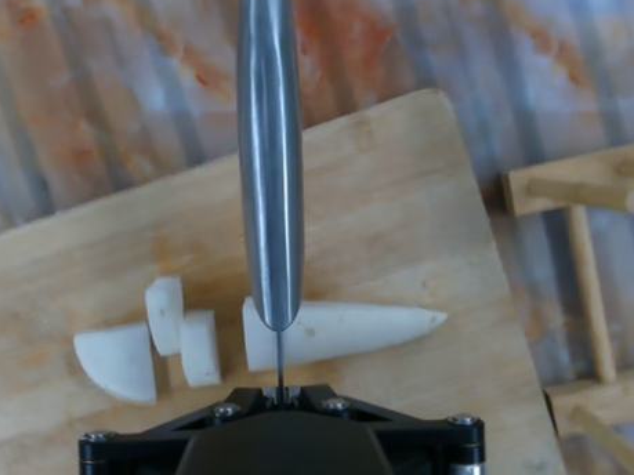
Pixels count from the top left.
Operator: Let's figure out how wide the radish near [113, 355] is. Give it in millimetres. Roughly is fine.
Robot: 32 millimetres
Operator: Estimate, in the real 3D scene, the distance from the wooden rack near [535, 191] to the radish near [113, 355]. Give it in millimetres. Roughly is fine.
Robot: 215 millimetres
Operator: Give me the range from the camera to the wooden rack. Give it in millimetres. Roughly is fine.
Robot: 294 millimetres
